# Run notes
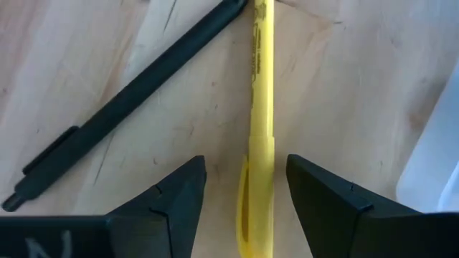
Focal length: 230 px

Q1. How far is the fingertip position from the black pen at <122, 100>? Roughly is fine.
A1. roughly 63 mm

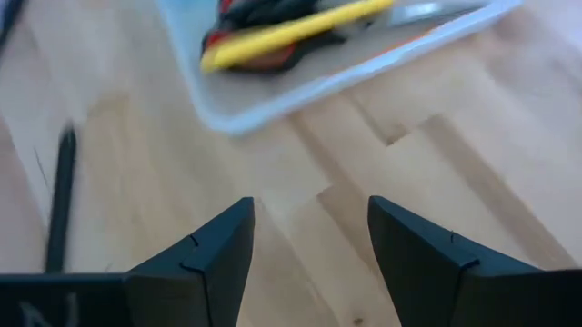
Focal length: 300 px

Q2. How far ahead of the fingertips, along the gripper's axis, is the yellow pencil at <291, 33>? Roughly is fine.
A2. roughly 115 mm

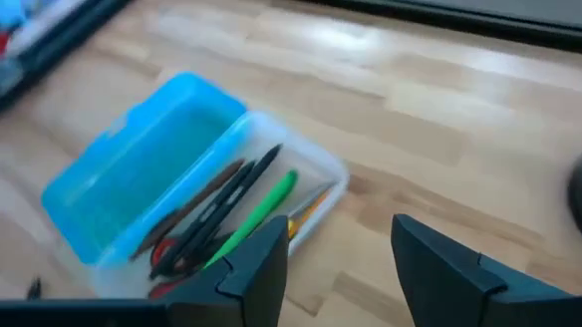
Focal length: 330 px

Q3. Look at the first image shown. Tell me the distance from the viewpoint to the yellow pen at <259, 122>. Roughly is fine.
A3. roughly 95 mm

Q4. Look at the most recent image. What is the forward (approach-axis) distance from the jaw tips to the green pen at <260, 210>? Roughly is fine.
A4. roughly 173 mm

